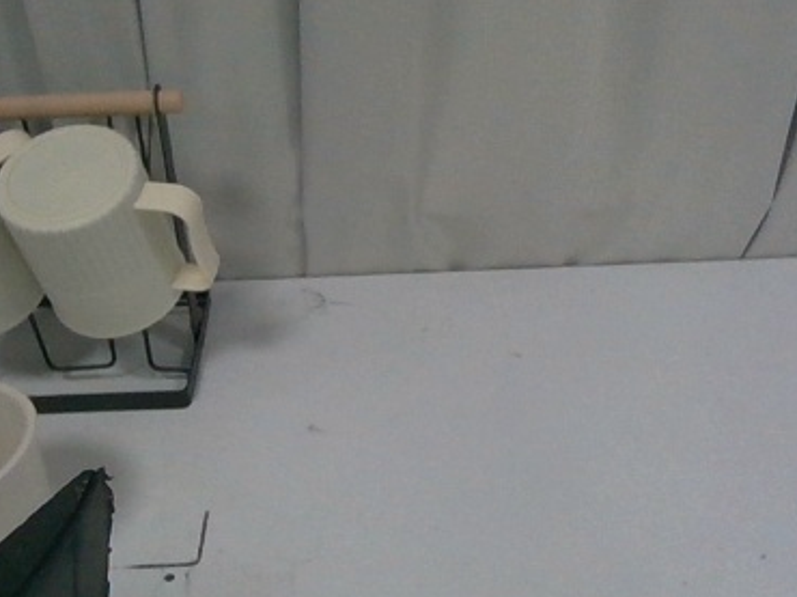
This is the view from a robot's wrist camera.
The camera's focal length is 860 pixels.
Which side of the image centre is crowded by the cup, right or left? Left
Would rotating the camera to the right push the cup further from the centre of view? Yes
